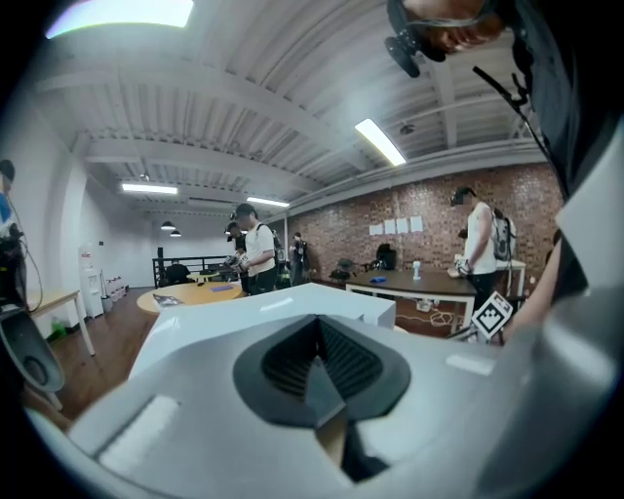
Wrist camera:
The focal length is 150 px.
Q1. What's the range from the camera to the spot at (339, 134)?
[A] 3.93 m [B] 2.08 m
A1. [B]

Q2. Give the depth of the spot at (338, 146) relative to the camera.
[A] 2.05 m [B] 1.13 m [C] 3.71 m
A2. [A]

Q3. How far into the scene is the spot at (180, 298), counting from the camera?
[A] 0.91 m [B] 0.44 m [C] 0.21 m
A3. [A]

